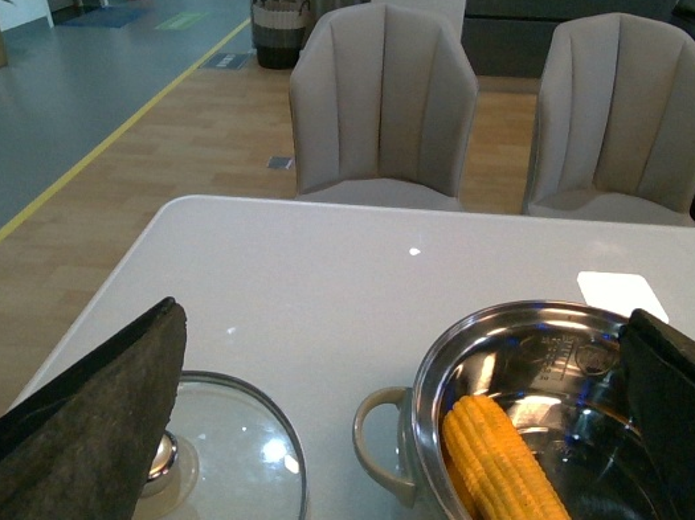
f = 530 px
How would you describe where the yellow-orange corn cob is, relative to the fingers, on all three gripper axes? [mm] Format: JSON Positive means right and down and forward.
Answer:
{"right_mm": 84, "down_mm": 229, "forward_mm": 111}
